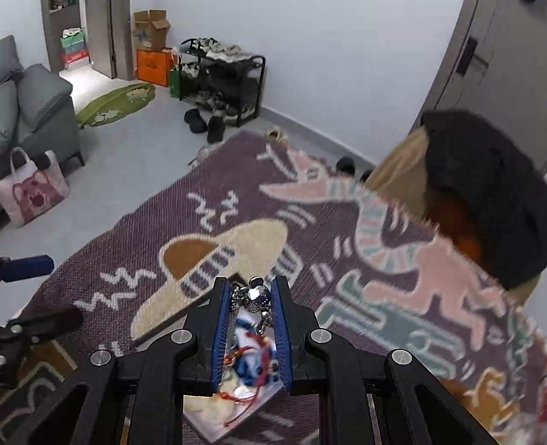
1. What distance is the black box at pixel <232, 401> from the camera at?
That's 0.20 m.
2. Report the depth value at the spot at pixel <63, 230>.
Close to 1.03 m.
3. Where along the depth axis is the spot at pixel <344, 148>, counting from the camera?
About 1.70 m.
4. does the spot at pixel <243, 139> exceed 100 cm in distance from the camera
no
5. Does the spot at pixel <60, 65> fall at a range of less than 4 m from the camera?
yes
